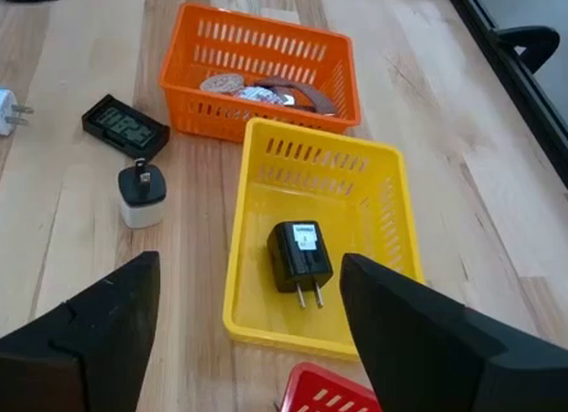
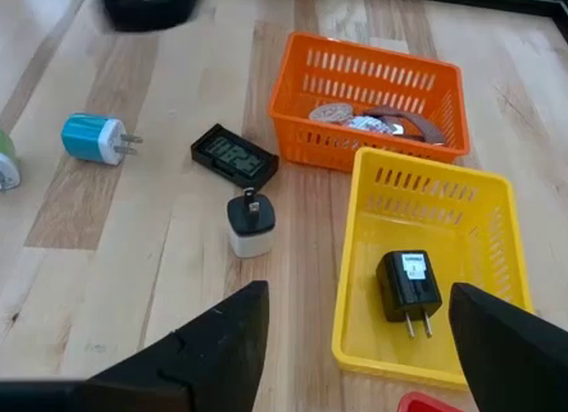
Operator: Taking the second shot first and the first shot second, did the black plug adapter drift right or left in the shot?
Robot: left
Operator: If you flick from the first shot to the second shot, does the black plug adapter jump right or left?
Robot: right
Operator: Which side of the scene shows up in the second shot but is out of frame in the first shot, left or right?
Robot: left
